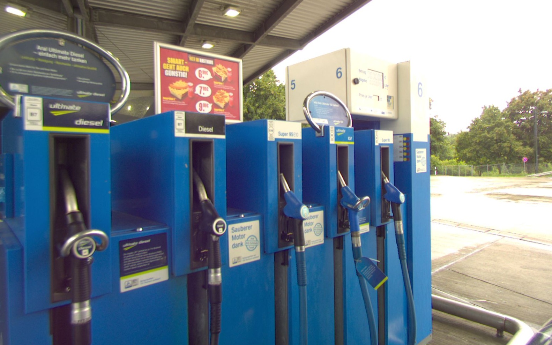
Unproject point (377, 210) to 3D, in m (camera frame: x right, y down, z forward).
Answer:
(3.15, 1.13, 10.88)

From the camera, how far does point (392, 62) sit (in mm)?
2210

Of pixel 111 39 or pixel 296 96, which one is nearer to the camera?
pixel 111 39

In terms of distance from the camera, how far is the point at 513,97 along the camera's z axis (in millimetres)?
55825

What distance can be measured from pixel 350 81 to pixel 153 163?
128cm

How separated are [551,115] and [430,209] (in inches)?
2057

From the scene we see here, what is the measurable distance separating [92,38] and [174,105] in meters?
0.38

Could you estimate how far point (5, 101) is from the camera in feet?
6.40

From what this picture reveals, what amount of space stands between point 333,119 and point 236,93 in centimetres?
56

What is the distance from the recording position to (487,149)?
165 feet

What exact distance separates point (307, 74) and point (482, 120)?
187 ft

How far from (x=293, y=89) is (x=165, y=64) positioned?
98 cm

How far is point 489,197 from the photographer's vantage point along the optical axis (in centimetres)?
1501

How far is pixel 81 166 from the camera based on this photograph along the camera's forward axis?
53.3 inches

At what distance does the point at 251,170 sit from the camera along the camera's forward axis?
212 centimetres

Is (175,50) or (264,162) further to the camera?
(264,162)

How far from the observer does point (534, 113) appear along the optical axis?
4888 cm

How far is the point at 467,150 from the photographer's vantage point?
53.5 meters

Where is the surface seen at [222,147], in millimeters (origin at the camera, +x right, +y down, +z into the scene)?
(-186, -84, 1193)

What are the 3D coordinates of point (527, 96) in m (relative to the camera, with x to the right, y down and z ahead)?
(36.46, -10.62, 50.69)

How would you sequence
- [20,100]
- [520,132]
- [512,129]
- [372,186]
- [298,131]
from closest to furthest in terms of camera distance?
1. [298,131]
2. [20,100]
3. [372,186]
4. [512,129]
5. [520,132]

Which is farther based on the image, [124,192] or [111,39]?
[124,192]

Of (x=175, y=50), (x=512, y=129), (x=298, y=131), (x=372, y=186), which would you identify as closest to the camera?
(x=175, y=50)
